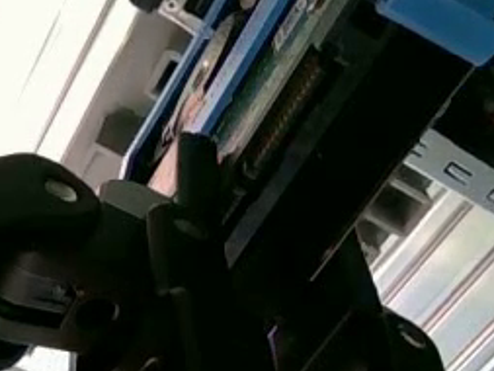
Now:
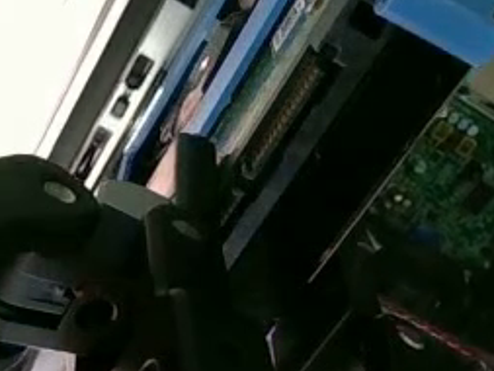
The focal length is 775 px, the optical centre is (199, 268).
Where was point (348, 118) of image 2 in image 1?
moved
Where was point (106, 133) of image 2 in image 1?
out of view
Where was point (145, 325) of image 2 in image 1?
on the gripper
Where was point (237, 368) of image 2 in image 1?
on the gripper
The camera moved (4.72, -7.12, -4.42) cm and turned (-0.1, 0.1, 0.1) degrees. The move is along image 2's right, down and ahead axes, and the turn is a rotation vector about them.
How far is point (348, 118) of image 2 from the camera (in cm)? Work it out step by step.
Match in image 1: it moved, so can't triangulate
Estimated depth ≈ 12.7 cm
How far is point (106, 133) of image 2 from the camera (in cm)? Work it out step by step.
Match in image 1: out of view, so can't triangulate
Estimated depth ≈ 30.6 cm
